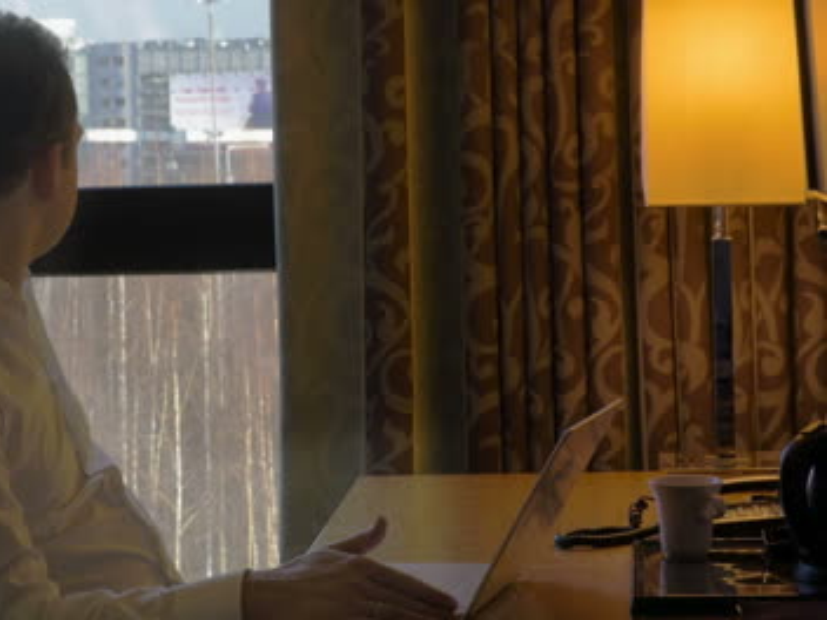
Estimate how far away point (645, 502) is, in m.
1.94
